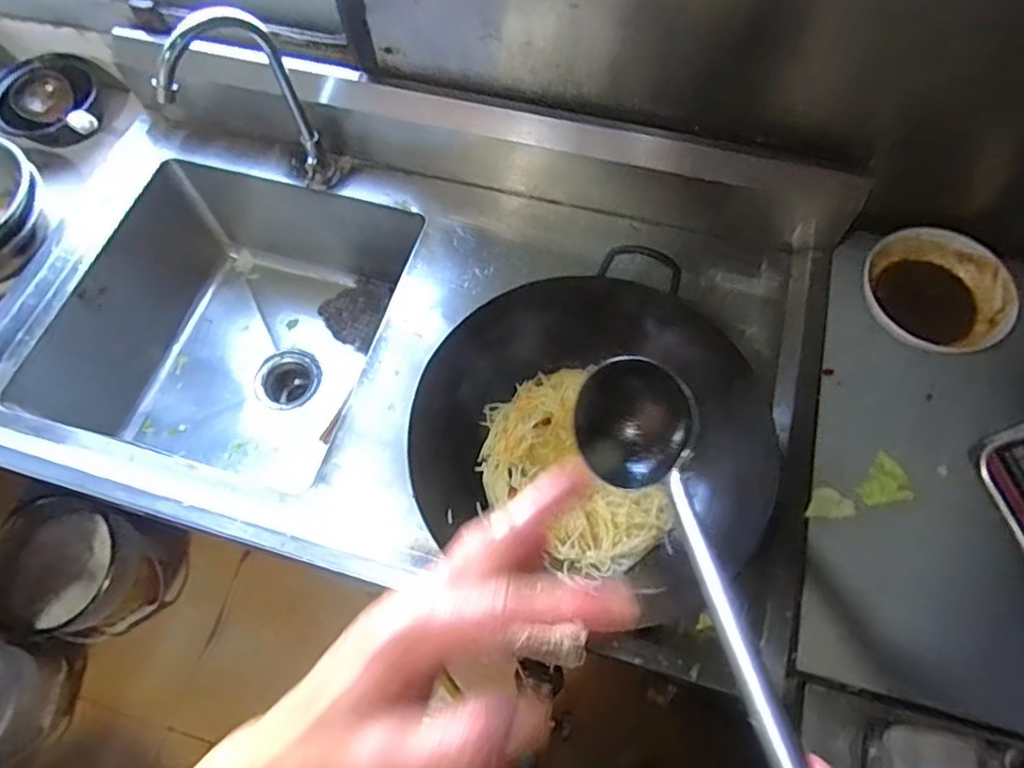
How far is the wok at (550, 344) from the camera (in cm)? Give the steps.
Endpoints: (645, 247), (645, 625)
Real size ≈ 43.1 cm
Size in pixels = 625 - 247 = 378 px
Focal length ≈ 630 px
Distance = focal length * real size / size in pixels = 630 * 43.1 / 378 = 71.8 cm
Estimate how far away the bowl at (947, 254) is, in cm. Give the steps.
Endpoints: (863, 289), (1017, 289)
Real size ≈ 20.7 cm
Size in pixels = 1017 - 863 = 154 px
Distance = focal length * real size / size in pixels = 630 * 20.7 / 154 = 84.7 cm
